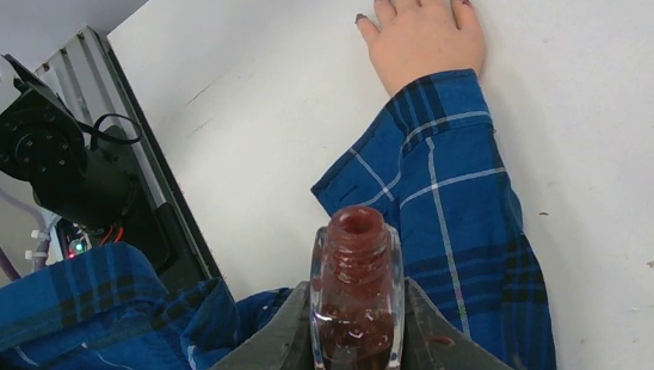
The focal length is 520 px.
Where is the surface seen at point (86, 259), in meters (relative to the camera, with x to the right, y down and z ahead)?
(-0.118, 0.037, 0.259)

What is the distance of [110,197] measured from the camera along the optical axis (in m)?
0.465

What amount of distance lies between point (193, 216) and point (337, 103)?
0.157 m

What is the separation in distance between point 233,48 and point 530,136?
1.048ft

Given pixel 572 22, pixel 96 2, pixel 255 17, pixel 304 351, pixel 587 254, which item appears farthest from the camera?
pixel 96 2

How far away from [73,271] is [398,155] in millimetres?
210

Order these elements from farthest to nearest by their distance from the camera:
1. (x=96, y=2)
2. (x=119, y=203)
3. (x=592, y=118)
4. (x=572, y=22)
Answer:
(x=96, y=2)
(x=119, y=203)
(x=572, y=22)
(x=592, y=118)

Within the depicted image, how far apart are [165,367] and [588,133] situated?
0.963 feet

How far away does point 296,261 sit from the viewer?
385mm

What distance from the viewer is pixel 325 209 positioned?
1.280 feet

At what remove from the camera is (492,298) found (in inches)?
10.52

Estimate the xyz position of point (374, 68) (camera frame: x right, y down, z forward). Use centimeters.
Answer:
(4.1, -9.8, 44.3)

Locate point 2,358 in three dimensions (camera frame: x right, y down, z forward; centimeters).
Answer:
(-15.3, 8.2, 24.7)

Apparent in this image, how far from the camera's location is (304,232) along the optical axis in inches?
15.54

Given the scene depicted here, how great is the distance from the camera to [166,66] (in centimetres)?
57.7

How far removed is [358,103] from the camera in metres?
0.433

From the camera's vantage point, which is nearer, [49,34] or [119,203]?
[119,203]

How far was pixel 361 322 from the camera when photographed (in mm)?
106

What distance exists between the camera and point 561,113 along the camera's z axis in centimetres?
34.9

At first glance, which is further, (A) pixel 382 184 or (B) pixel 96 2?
(B) pixel 96 2

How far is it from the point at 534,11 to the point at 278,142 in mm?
231

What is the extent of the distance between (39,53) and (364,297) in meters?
0.719

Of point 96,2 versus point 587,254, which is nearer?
point 587,254
